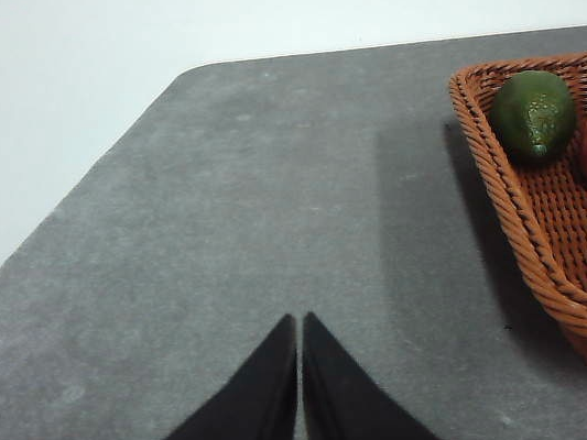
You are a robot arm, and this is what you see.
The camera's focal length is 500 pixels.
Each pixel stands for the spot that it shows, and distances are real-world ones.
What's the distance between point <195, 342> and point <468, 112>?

Somewhere around 23.1 centimetres.

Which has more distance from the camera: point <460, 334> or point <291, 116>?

Point <291, 116> lies farther out.

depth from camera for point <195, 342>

The camera is 28.1 centimetres from point <195, 342>.

